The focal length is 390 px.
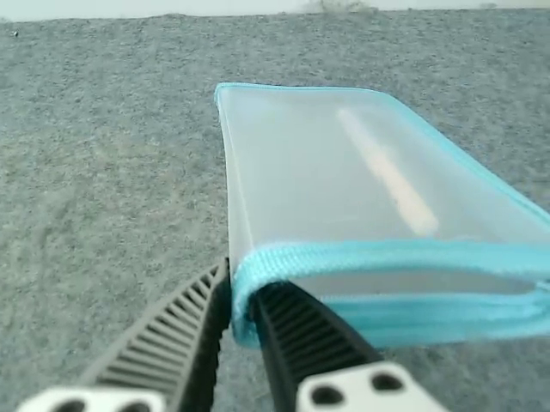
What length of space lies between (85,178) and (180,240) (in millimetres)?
76

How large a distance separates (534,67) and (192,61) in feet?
0.833

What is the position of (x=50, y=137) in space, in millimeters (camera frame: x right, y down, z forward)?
(-143, -43, 251)

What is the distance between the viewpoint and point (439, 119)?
26.3 cm

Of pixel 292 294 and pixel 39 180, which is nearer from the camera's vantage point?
pixel 292 294

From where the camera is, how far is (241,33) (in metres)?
0.312

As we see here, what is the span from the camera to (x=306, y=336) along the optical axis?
3.51 inches

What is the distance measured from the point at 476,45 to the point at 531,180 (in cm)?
13.0

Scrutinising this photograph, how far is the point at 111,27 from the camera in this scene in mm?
321

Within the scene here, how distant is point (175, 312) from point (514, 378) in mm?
152

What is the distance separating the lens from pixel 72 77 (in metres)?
0.284

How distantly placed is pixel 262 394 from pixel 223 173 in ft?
0.396

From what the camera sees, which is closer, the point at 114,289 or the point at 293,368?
the point at 293,368

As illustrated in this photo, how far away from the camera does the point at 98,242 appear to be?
0.207 m

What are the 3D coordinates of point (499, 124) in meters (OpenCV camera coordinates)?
(0.151, -0.053, 0.259)

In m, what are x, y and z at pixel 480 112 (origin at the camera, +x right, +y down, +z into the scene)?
(0.142, -0.062, 0.266)

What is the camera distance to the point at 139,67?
28.8 cm

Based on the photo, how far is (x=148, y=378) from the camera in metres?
0.078

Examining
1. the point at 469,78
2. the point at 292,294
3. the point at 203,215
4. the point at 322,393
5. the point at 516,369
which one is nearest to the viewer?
the point at 322,393

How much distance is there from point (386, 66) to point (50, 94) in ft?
0.798

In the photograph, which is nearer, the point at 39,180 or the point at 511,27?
the point at 39,180

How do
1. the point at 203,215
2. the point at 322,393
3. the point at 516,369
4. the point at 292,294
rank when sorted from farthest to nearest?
the point at 203,215
the point at 516,369
the point at 292,294
the point at 322,393

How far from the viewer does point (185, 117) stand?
0.842 feet
